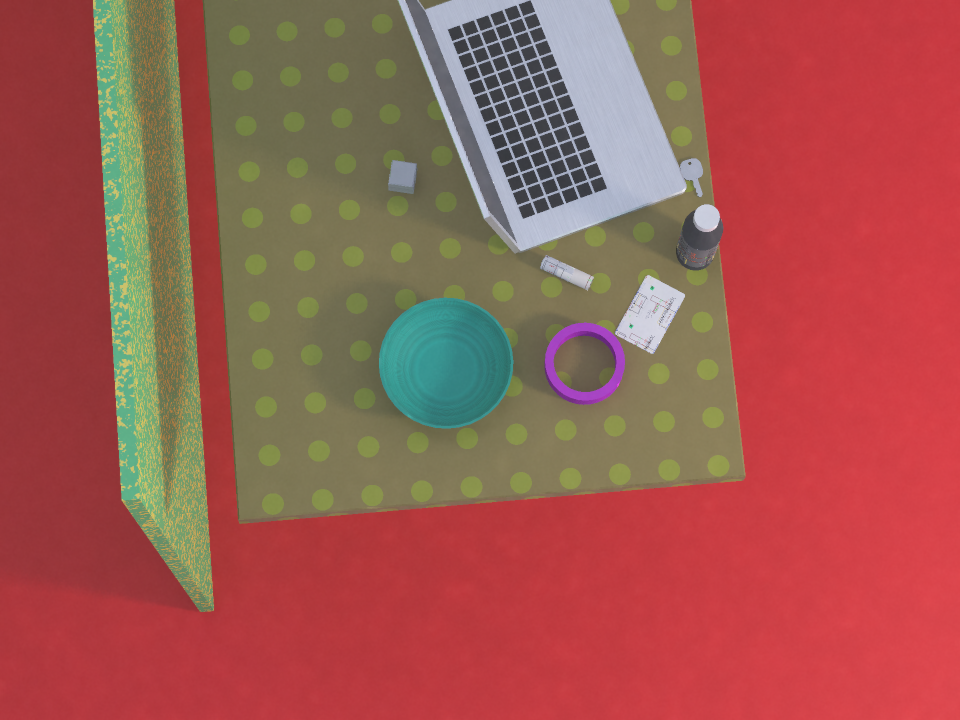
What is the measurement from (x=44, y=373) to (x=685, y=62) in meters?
1.15

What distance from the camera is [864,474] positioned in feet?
12.45

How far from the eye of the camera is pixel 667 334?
10.336ft

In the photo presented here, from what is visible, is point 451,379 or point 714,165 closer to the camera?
point 451,379

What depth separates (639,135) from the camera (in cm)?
319.6

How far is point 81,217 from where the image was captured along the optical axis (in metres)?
3.88

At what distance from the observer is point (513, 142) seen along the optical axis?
10.471 feet

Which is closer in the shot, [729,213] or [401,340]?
[401,340]

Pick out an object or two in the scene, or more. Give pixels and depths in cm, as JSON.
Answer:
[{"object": "key", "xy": [692, 173], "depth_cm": 319.5}, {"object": "laptop", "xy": [545, 113], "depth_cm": 320.2}]

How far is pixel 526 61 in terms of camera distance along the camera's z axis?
3217 mm

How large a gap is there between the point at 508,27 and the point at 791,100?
828 mm

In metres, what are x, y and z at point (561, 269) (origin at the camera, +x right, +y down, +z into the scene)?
(0.099, -0.110, 3.149)

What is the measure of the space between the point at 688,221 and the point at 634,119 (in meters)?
0.20

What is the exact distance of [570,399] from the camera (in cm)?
311.5

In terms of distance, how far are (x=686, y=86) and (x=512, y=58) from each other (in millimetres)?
220

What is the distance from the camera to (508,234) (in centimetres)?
309.3

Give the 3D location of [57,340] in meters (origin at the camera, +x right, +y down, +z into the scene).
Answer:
(-0.627, -0.029, 3.831)

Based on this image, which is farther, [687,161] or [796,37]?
[796,37]
